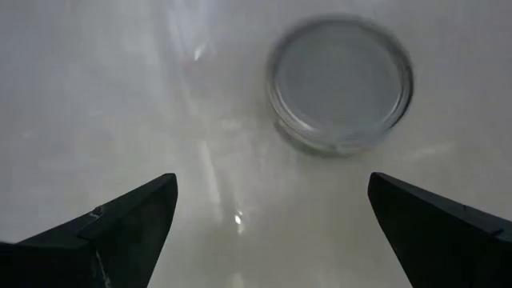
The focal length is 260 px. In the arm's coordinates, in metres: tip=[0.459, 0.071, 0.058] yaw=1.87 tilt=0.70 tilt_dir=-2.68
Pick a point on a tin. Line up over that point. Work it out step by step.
Tin: at (340, 84)
Spot straight below the gripper: (284, 203)
Error right in the picture: about 0.037 m
Error up in the picture: about 0.069 m
Picture right, in the arm's axes = (cos(yaw), sin(yaw)) = (cos(1.87), sin(1.87)) = (-0.295, 0.956)
Picture up, in the arm's axes = (-sin(yaw), cos(yaw)) = (-0.956, -0.295)
Move = error right * picture right + error up * picture up = 0.037 * (-0.295, 0.956) + 0.069 * (-0.956, -0.295) = (-0.077, 0.015) m
Target = tip + move = (0.459, 0.071) + (-0.077, 0.015) = (0.382, 0.086) m
Distance to move = sqrt((-0.077)^2 + 0.015^2) = 0.078 m
Lined up already (within 0.02 m)? 0.078 >= 0.02, so no
